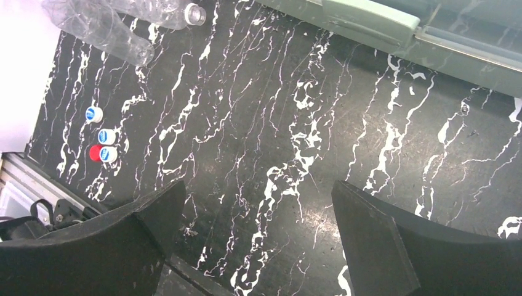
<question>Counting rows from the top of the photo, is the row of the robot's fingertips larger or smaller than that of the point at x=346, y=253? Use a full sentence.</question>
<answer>The row number is smaller for the robot's fingertips.</answer>
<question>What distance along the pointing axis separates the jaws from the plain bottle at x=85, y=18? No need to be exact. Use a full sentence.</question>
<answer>The axial distance from the jaws to the plain bottle at x=85, y=18 is 292mm.</answer>
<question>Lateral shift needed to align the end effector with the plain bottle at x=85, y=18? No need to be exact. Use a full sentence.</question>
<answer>I need to move sideways to line up with the plain bottle at x=85, y=18, and the move is 234mm left.</answer>
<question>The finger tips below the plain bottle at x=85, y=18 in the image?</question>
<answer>Yes.</answer>
